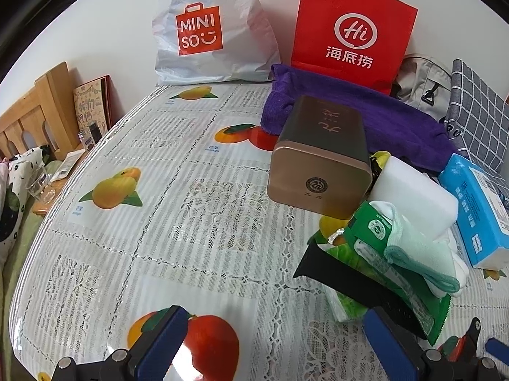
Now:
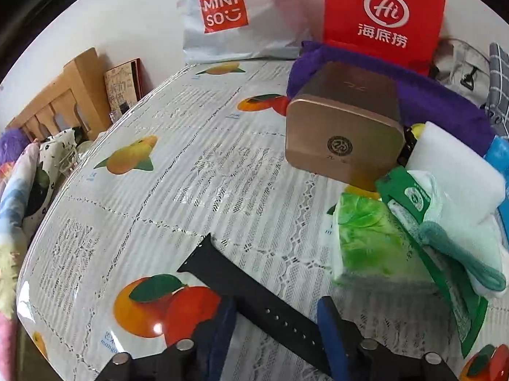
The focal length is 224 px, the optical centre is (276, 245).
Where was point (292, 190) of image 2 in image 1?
[275, 225]
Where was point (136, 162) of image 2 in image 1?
[123, 196]
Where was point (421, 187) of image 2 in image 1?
[383, 216]
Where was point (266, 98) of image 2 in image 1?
[241, 128]
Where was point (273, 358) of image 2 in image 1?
[279, 368]
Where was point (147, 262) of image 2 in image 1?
[153, 297]
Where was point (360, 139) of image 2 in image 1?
[334, 179]
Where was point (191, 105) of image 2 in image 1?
[169, 135]
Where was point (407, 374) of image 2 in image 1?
on the gripper
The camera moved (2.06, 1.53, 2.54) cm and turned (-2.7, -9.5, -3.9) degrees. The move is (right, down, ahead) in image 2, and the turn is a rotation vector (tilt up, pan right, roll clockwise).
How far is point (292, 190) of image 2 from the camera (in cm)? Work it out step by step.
Same point in image 1: (275, 225)
Lens distortion: small
Corrected for the turn = (275, 225) rotated by (2.7, 9.5, 3.9) degrees = (314, 215)
Parallax in y = 215 - 190 = 25 px
Pixels from centre = 215 - 245 = -30 px
Depth = (focal length × move down - pixels from centre × move ahead) / parallax = (224 × 1.53 - (-30) × 2.54) / 25 = (342.72 - (-76.2)) / 25 = 418.92 / 25 = 16.8 cm
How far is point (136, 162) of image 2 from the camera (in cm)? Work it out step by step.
Same point in image 1: (123, 196)
Lens distortion: too large to triangulate
Depth by eye ≈ 18.3 cm
